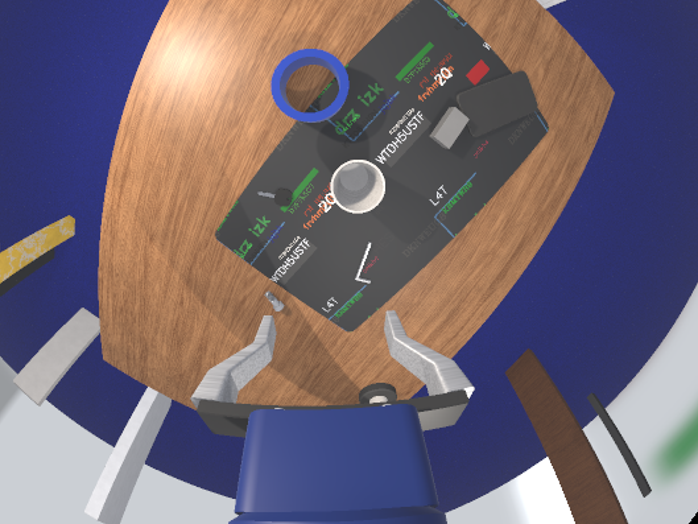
1. Camera-to-hex key at (363, 264) range? Answer in centimetres. Round it.
Depth: 47 centimetres.
2. What's the distance to the spot at (213, 168) from the camera position? Answer in centimetres. Round it.
It's 39 centimetres away.
3. Please tell me the depth of the cup at (358, 186) as seen from the camera. Answer in centimetres. Round it.
41 centimetres from the camera.
4. What's the depth of the spot at (107, 168) in this frame? Answer in centimetres. Round it.
The depth is 92 centimetres.
5. depth of the bolt at (275, 301)
Answer in centimetres. Round it.
The bolt at (275, 301) sits about 48 centimetres away.
6. Tell me how far into the scene the block at (449, 127) sits, measured from the camera. Answer in centimetres. Round it.
35 centimetres or so.
7. Not the pixel distance, the real one: how far is the block at (449, 127) from the cup at (358, 186)? Answer in centimetres. Round it.
Straight line: 16 centimetres.
8. Identify the one closer to the camera: the spot at (294, 375) or the phone at (496, 103).
The closer one is the phone at (496, 103).
